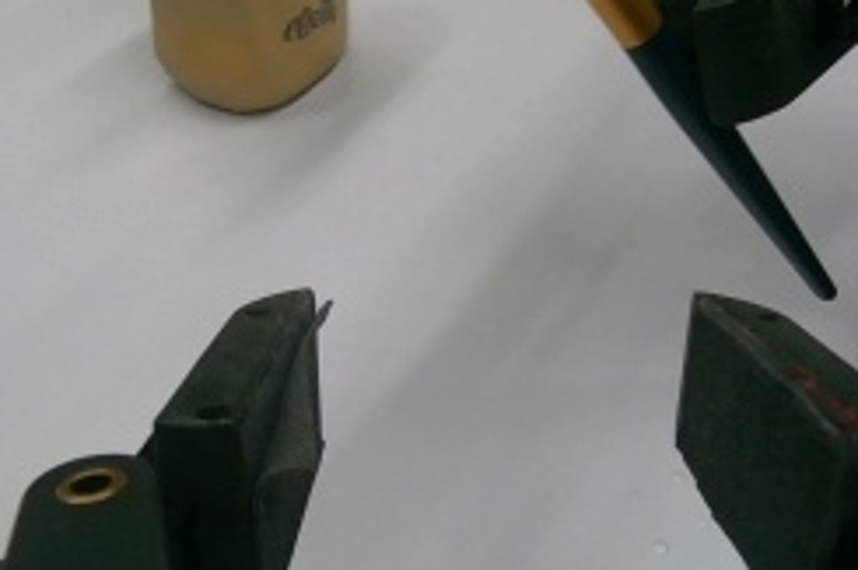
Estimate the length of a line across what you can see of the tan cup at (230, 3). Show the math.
Real size ≈ 7.7 cm
Opposite edges: (152, 3), (344, 3)
Apparent size = 344 - 152 = 192 px
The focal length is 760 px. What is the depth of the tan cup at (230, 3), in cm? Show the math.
Depth = focal length × real size / apparent size = 760 × 7.7 / 192 = 30.5 cm
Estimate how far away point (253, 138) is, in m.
0.31
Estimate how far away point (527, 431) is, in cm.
23.0
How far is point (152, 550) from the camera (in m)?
0.06
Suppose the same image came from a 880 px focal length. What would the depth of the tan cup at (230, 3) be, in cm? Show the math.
Depth = focal length × real size / apparent size = 880 × 7.7 / 192 = 35.3 cm
